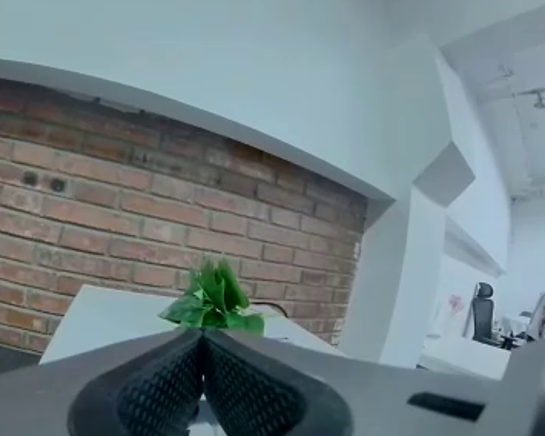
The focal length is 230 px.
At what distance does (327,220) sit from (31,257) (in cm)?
89.9

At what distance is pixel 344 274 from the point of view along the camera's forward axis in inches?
36.18

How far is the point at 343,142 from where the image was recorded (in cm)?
70.3

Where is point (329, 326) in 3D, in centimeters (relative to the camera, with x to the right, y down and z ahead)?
(23.4, 41.4, 88.2)

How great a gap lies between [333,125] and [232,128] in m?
0.323

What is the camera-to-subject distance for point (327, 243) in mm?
857

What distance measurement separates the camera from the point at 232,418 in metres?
0.079

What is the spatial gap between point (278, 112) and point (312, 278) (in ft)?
1.793

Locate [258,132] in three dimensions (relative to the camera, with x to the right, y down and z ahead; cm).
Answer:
(-2.7, -20.3, 54.0)

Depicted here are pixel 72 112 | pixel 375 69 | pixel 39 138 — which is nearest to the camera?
pixel 39 138

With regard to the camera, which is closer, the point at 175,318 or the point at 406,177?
the point at 175,318

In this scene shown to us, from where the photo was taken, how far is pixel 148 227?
0.500 metres

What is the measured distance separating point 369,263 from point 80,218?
985 millimetres

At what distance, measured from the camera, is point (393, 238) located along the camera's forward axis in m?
0.872

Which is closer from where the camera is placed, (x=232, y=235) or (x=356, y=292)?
(x=232, y=235)

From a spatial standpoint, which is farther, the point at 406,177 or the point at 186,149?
the point at 406,177

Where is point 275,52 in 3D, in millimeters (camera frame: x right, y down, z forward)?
(31, -447, 568)

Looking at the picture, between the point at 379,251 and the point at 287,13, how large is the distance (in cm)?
88.1

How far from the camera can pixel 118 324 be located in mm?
250

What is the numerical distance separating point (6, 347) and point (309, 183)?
1.010m

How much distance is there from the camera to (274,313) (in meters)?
0.501

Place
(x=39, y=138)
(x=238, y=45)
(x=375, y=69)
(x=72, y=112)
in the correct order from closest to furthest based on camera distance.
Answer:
(x=39, y=138) → (x=72, y=112) → (x=238, y=45) → (x=375, y=69)

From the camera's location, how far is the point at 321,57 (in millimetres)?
675
